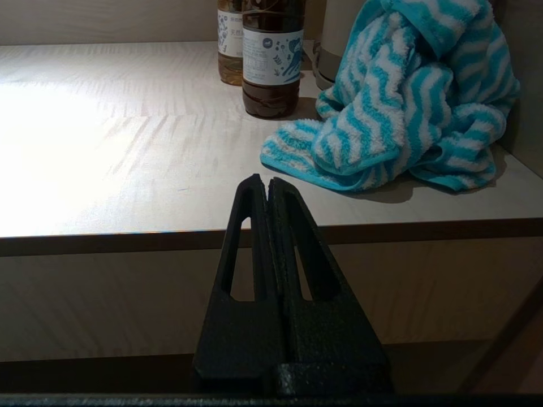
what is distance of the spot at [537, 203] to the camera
Roughly 31.4 cm from the viewpoint.
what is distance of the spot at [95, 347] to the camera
Roughly 33.0 cm from the viewpoint.
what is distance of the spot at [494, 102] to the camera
Roughly 34.7 cm from the viewpoint.
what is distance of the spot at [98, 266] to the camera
Roughly 27.2 cm from the viewpoint.
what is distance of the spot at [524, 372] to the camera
Roughly 40.3 cm from the viewpoint.
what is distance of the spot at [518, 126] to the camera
Roughly 36.4 cm from the viewpoint.
